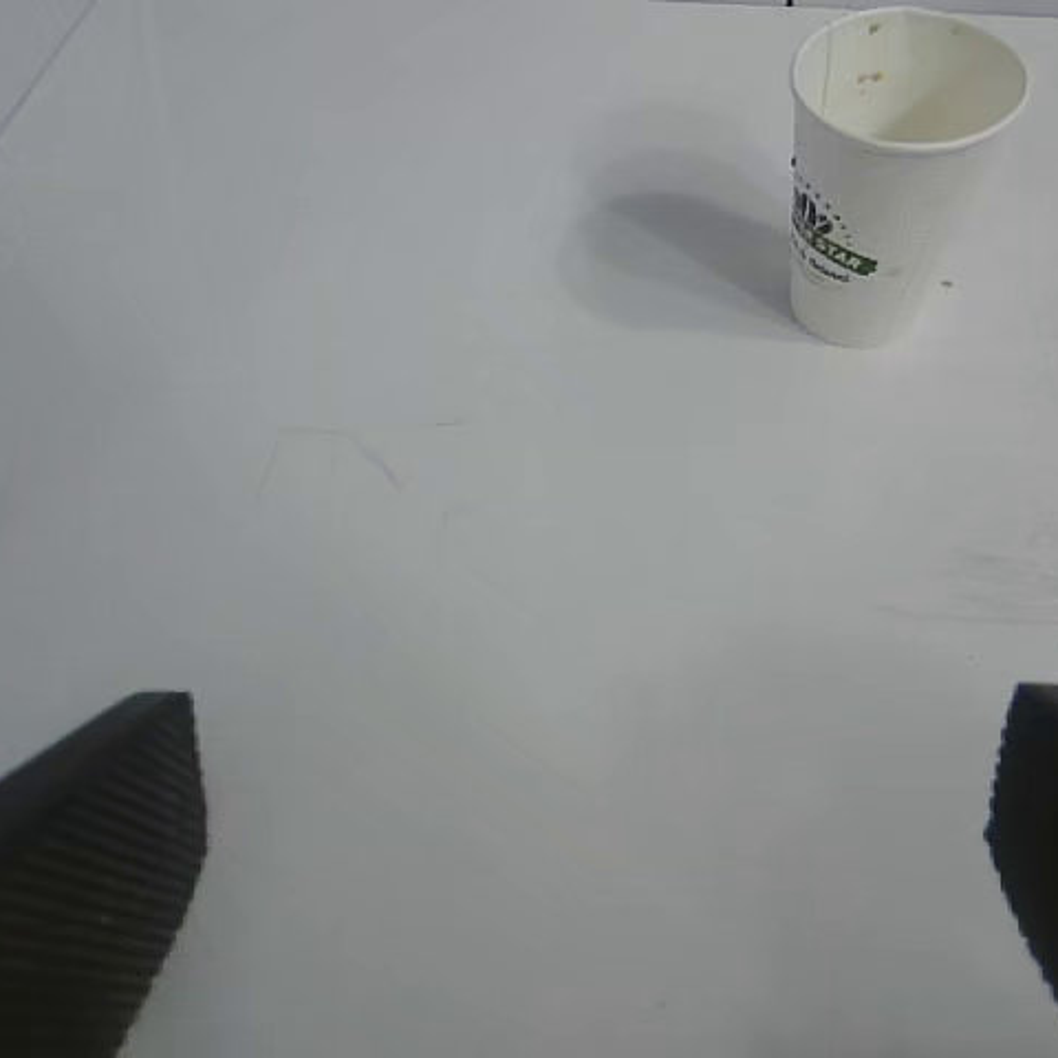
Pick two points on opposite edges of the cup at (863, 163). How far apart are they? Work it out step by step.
Actual size ≈ 6.8 cm
Opposite edges: (795, 127), (960, 215)
Size in pixels = √((960 − 795)² + (215 − 127)²) = 187 px
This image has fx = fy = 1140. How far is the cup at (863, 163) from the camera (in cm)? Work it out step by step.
Depth = focal length × actual size ÷ size in pixels = 1140 × 6.8 ÷ 187 = 41.5 cm
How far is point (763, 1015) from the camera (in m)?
0.33
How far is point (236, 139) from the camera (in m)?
0.57
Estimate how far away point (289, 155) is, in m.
0.57
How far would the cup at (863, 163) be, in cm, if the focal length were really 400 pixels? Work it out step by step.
Depth = focal length × actual size ÷ size in pixels = 400 × 6.8 ÷ 187 = 14.5 cm
